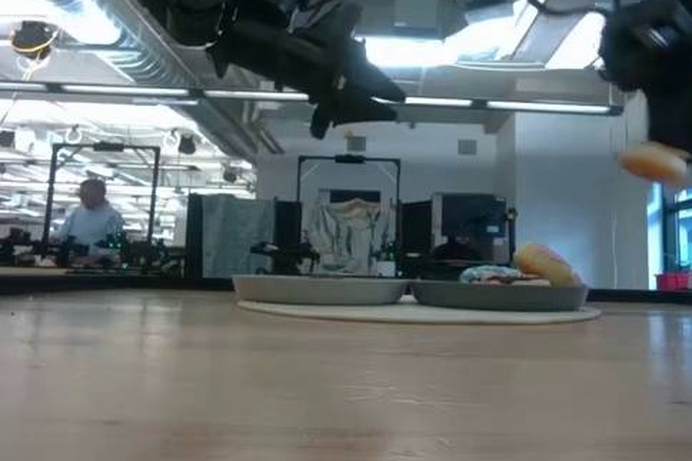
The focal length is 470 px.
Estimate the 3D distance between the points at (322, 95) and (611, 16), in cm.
32.7
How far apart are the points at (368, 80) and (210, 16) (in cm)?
17.6
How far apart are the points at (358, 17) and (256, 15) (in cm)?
14.7
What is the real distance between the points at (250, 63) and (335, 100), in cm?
10.4
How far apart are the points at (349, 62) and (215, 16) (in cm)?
14.9
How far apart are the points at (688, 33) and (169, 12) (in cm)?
46.5
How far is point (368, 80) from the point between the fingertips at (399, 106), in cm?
5.4
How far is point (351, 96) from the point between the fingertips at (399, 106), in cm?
6.3
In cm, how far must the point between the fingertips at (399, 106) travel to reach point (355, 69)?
6.9
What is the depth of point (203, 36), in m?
0.514
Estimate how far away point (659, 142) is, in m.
0.370
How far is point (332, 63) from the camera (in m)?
0.477
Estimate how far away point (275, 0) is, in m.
0.519
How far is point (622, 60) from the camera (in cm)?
41.4
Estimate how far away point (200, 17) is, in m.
0.485
